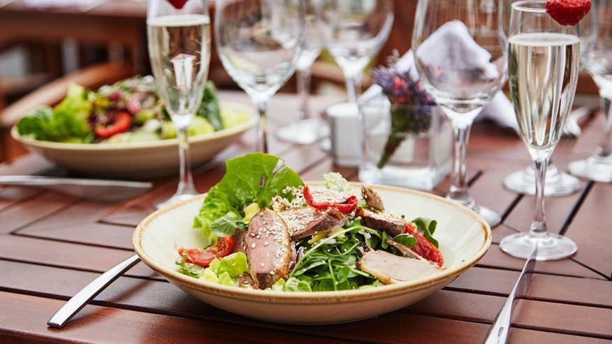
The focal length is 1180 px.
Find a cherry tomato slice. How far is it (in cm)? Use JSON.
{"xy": [209, 252], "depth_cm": 89.2}
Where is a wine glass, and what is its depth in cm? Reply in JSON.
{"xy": [552, 172], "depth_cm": 114.7}
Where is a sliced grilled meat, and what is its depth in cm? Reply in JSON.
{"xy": [267, 248], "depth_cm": 83.0}
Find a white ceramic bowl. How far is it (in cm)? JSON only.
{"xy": [320, 305], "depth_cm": 77.0}
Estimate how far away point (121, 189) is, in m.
1.123
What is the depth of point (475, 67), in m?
0.989
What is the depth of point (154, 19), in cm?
105.0
